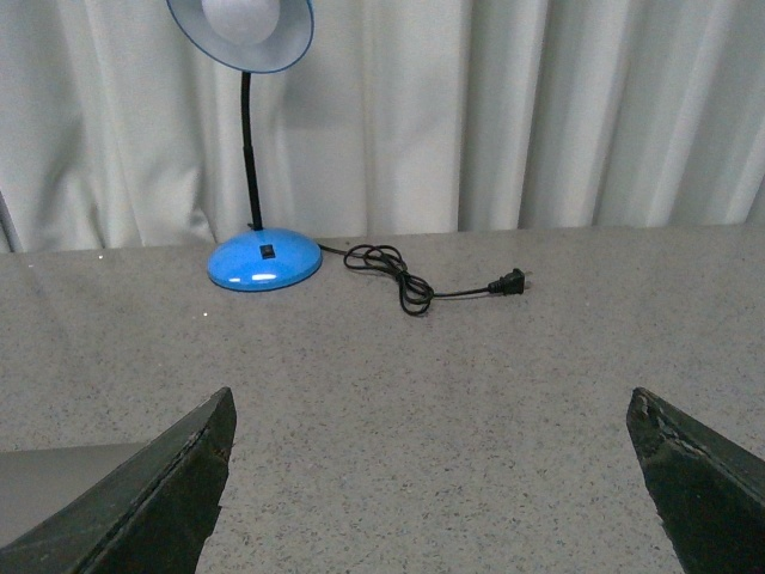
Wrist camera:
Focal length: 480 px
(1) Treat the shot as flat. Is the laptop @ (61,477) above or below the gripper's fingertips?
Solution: Below
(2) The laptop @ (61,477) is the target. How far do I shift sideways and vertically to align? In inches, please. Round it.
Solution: Left 9 inches and down 8 inches
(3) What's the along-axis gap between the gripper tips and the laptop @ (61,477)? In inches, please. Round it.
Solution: 6 inches
